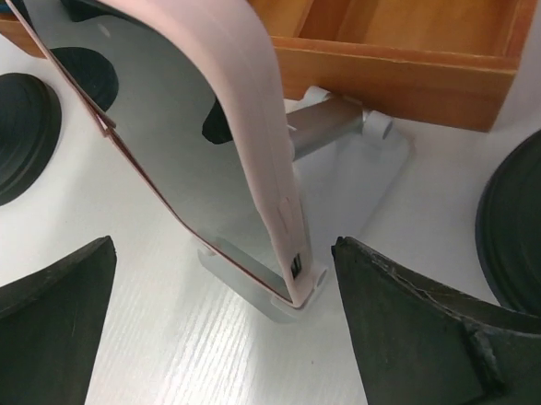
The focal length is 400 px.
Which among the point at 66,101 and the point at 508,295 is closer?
the point at 508,295

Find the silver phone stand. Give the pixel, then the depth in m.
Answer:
(383, 165), 0.206 m

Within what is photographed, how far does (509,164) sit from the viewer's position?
0.181 metres

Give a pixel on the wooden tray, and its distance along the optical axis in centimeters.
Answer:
(393,68), 17.4 centimeters

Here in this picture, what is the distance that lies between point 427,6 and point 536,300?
0.156 metres

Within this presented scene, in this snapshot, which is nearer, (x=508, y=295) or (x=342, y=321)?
(x=508, y=295)

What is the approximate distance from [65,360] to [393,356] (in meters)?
0.083

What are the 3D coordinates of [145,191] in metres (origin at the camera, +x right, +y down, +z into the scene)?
(-0.079, -0.007, 0.243)

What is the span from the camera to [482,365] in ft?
0.220

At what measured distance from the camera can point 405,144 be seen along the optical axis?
20.6 cm

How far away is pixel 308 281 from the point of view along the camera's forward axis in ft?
0.523

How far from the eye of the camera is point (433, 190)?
196 mm

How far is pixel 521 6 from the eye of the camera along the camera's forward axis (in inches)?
6.28

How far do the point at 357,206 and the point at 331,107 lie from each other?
0.051 metres

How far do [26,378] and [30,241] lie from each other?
21.3cm

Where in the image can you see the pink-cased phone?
[161, 143]

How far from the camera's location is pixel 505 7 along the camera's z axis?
0.208 m

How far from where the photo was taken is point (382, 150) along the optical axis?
208 mm

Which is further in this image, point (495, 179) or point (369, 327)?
point (495, 179)

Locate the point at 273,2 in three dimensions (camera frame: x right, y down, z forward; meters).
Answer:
(0.001, -0.128, 0.253)
